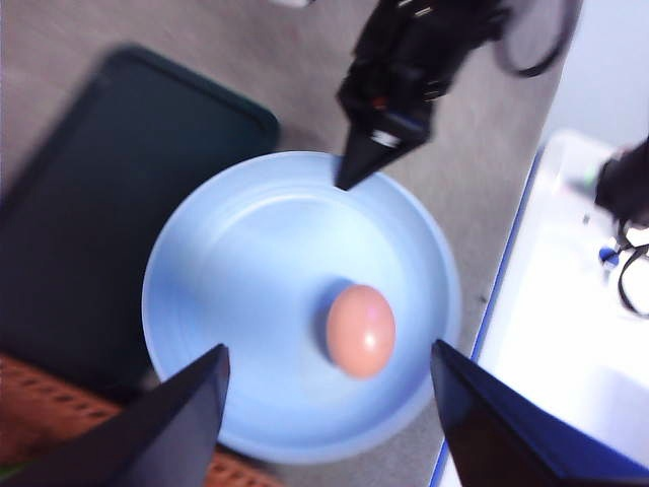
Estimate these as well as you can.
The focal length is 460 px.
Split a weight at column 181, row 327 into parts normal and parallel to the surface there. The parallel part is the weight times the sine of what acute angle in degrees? 47
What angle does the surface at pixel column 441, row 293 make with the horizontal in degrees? 53
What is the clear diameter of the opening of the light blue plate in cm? 19.4
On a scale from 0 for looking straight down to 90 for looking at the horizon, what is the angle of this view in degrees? 20
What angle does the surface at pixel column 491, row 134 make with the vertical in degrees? 90
